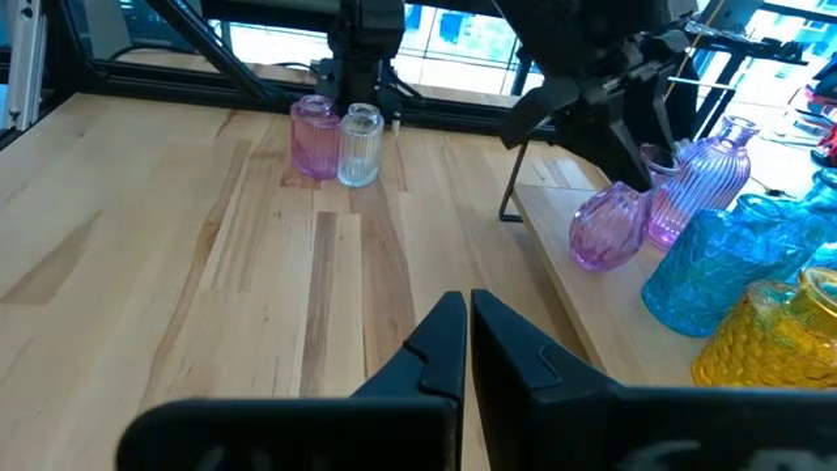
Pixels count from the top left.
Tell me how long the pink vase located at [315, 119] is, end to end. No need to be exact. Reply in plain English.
It comes to about 9 cm.
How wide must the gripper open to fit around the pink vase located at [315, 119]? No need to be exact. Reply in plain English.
Around 5 cm across.
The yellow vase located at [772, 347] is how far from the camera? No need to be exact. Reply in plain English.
Depth: 25 cm.
